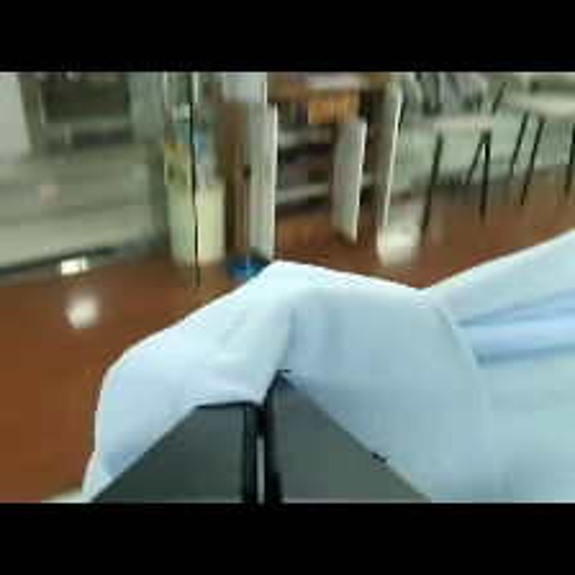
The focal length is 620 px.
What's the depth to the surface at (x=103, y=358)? 2.25 metres
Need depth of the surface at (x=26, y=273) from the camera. 2.80 metres
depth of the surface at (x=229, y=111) 2.68 metres
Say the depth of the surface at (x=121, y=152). 2.79 metres
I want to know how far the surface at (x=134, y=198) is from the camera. 2.91 metres
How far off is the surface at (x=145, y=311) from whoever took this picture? 2.54 metres
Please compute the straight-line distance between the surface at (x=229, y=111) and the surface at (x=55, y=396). 1.41 metres
